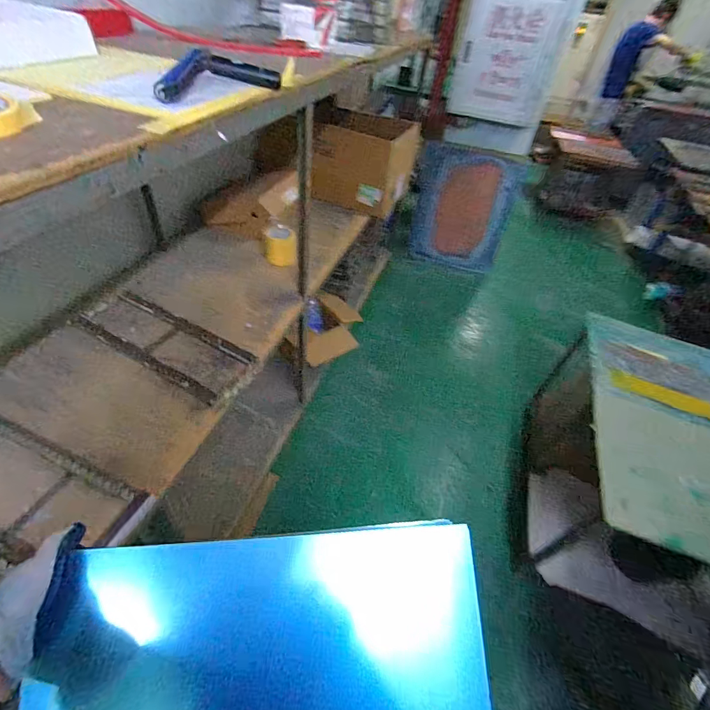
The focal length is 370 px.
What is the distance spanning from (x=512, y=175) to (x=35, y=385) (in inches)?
107.71

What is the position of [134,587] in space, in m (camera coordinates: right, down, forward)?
(-0.368, 0.388, 0.618)

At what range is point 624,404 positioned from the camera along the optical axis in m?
1.104

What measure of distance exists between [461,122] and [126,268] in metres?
2.060

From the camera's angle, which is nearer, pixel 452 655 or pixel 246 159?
pixel 452 655

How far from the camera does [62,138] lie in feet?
1.421

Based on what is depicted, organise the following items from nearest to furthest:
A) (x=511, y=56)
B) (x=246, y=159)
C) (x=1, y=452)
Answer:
(x=1, y=452), (x=246, y=159), (x=511, y=56)

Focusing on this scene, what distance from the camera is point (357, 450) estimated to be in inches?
64.28

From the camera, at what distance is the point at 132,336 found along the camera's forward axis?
1010 millimetres

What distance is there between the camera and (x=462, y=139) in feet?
7.613

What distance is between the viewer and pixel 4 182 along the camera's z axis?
1.108 ft

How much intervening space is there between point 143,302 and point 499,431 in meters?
1.469

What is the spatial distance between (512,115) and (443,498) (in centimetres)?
216.2

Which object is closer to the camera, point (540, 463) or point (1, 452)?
point (1, 452)

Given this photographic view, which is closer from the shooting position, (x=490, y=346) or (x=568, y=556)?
(x=568, y=556)

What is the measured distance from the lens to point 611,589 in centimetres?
109.4

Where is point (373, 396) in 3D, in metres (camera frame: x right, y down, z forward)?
(0.094, 0.209, 1.854)

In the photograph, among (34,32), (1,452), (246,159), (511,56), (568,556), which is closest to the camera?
(34,32)

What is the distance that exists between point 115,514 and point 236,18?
1.750m

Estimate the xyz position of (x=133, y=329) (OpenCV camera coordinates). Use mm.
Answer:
(-613, -70, 1023)

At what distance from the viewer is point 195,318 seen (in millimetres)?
1103

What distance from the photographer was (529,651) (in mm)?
978

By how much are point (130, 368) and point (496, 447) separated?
1396mm
